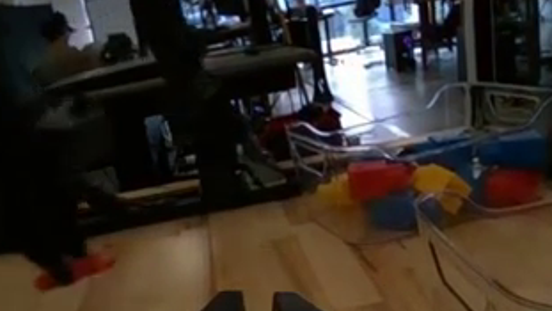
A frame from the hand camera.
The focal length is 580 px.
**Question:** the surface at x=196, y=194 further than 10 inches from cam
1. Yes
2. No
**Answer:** 1. Yes

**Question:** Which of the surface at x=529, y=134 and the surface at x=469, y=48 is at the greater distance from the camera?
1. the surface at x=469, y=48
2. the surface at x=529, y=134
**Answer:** 1. the surface at x=469, y=48

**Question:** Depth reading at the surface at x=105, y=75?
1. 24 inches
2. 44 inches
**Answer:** 2. 44 inches

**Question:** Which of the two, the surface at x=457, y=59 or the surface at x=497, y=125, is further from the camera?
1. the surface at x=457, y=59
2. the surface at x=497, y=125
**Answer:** 1. the surface at x=457, y=59

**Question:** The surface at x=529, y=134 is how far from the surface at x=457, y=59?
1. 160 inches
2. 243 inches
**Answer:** 1. 160 inches

